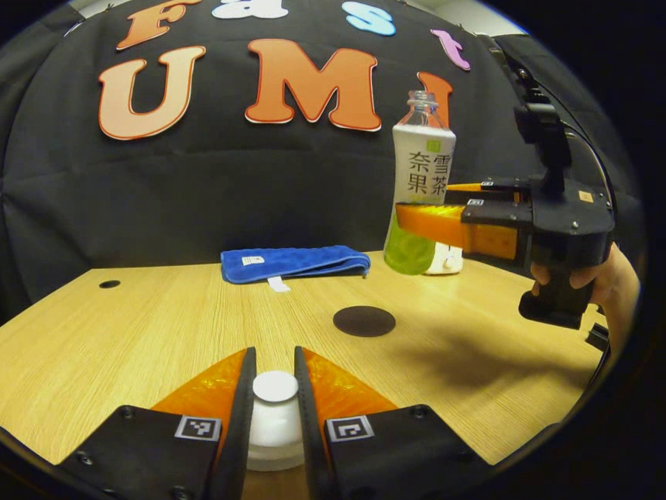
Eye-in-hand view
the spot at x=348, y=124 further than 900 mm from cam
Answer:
Nope
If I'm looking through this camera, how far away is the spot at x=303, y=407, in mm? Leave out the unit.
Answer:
85
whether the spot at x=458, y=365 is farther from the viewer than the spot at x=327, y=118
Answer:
Nope
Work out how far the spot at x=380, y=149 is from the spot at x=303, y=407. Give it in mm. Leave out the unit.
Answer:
688
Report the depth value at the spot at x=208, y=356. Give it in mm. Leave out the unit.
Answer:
257
